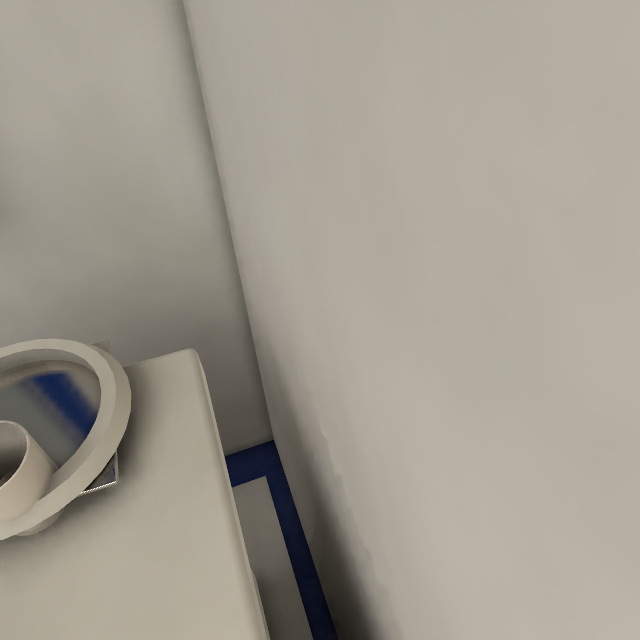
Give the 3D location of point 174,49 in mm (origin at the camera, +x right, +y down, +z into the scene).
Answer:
(-192, -357, 592)

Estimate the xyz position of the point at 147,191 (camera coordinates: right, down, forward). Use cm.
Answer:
(-27.4, -20.4, 71.4)

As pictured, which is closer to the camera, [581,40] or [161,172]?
[581,40]

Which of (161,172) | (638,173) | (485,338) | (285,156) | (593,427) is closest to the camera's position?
(638,173)

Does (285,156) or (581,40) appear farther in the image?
(285,156)

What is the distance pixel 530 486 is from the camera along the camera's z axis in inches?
4.70

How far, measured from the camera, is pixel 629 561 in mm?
92

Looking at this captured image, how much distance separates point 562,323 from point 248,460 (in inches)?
54.12

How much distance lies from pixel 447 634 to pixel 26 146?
2.365 feet

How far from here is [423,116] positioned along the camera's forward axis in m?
0.120

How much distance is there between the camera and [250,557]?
1.184 meters

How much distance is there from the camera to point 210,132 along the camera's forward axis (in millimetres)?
678

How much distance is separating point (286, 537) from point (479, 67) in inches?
51.29

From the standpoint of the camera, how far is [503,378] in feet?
0.386

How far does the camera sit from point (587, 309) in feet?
0.279

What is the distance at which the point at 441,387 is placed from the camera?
15.5 centimetres

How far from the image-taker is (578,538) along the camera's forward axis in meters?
0.106

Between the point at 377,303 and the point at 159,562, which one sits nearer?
the point at 377,303

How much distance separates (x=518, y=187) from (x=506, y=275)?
2.1 centimetres

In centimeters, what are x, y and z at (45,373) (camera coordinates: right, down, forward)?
(-29.9, 5.8, 48.8)

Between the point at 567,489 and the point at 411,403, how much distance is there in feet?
0.275

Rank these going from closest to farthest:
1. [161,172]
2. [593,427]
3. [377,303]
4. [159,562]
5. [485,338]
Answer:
[593,427]
[485,338]
[377,303]
[159,562]
[161,172]
